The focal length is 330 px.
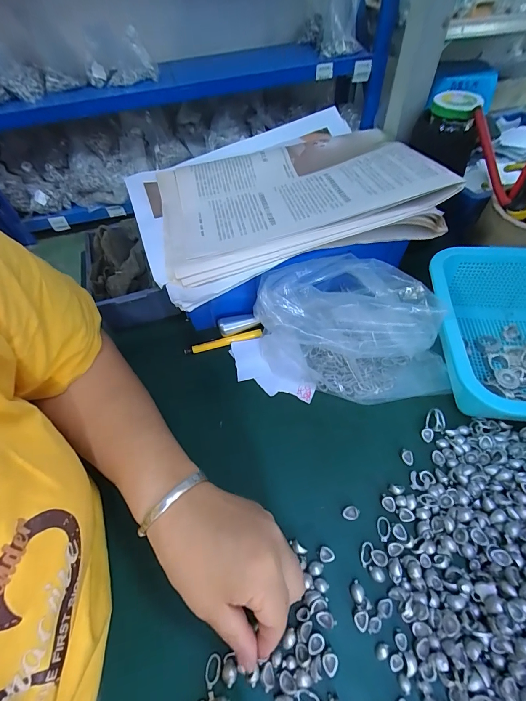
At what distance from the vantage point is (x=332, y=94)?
1598 mm

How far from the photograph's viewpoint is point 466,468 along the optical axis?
0.28 meters

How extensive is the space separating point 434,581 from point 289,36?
226.3 cm

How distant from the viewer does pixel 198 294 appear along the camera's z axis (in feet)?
0.97

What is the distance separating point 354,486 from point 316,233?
22.9cm

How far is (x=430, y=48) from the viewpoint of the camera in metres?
0.31

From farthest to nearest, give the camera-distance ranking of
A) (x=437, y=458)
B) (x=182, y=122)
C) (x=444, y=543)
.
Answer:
1. (x=182, y=122)
2. (x=437, y=458)
3. (x=444, y=543)

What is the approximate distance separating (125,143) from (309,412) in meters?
2.29

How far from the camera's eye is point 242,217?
337 mm

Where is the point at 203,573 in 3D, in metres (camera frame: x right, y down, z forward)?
(-0.036, 0.134, 0.196)

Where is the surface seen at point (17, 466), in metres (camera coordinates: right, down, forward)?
(-0.125, 0.059, 0.165)

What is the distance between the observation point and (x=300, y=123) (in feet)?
1.39

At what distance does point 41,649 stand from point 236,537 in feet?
0.35

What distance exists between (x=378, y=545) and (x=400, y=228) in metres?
0.28

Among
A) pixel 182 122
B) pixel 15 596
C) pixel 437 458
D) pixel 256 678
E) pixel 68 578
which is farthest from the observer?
pixel 182 122

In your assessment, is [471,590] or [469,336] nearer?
[471,590]

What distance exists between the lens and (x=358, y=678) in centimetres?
21.6

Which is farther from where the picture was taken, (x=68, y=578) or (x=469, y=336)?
(x=469, y=336)

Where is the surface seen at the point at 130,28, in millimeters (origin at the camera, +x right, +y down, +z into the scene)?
(-709, -1727, 1742)

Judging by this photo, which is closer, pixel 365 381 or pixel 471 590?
pixel 471 590

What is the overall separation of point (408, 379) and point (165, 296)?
0.920 ft

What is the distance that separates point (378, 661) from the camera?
0.22 meters

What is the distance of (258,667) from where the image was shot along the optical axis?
216mm
